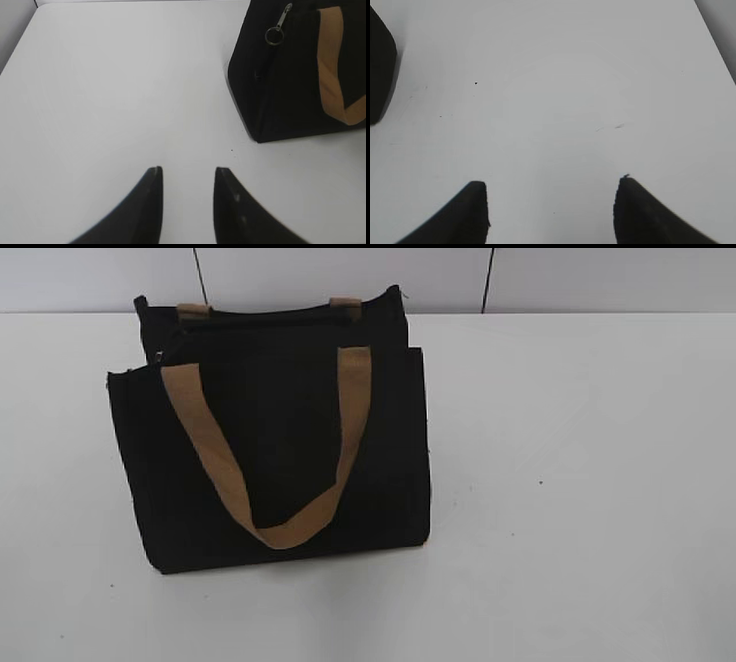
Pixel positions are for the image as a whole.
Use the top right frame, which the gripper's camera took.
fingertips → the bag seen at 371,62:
38.9 cm.
